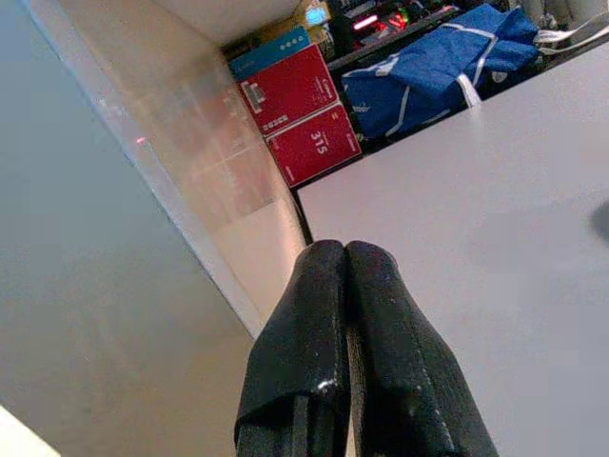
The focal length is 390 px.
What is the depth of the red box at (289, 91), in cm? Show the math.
Actual size ~ 9.8 cm
Endpoints: (276, 64), (302, 117)
Size in pixels = sqrt((302 - 276)**2 + (117 - 64)**2) = 59 px
Depth = focal length * actual size / size in pixels = 390 * 9.8 / 59 = 64.8 cm
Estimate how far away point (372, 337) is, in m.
0.06
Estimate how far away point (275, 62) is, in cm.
67.3
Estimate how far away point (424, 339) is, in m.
0.06
